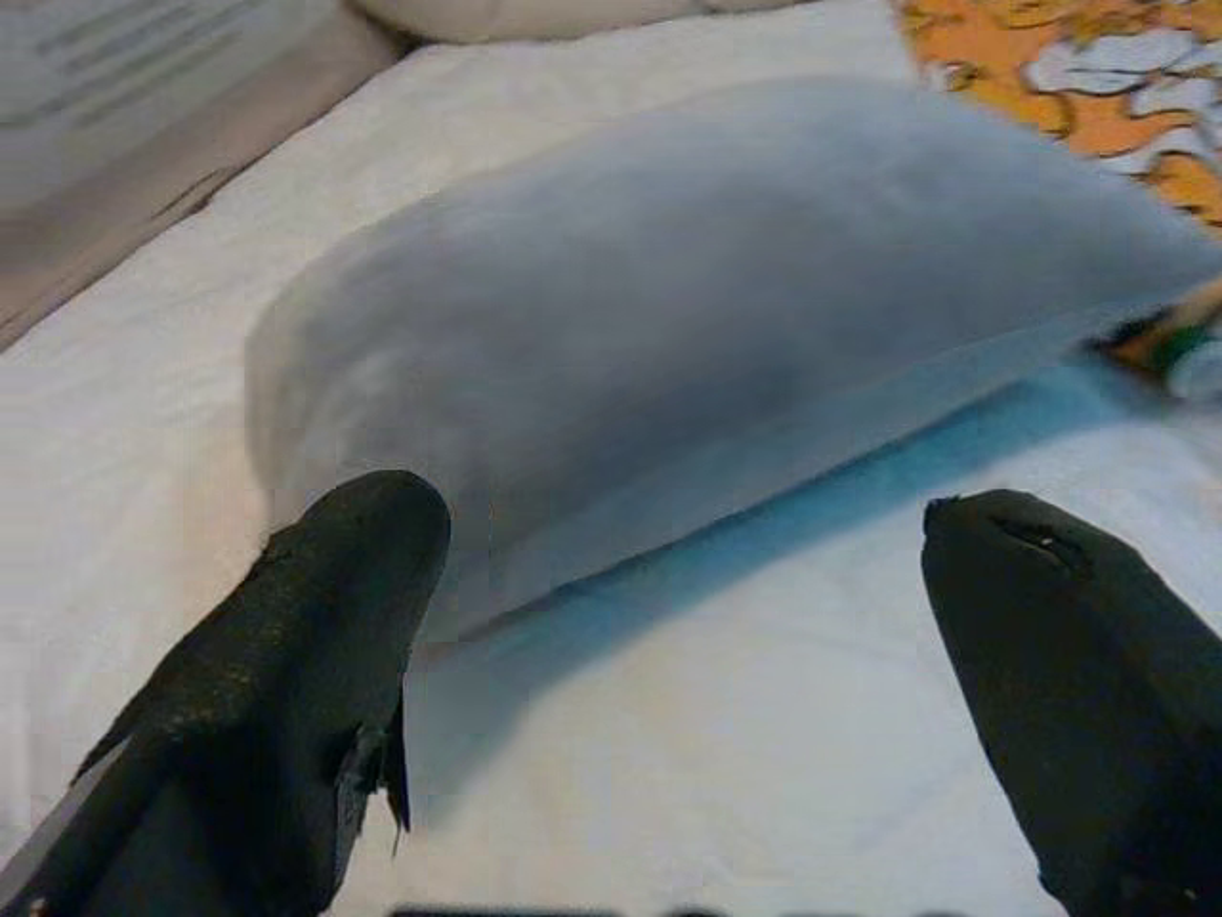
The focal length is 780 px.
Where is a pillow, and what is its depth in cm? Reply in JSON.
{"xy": [625, 335], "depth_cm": 27.1}
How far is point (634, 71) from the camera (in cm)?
91.8
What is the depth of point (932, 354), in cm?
31.9
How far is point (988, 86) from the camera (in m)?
0.71
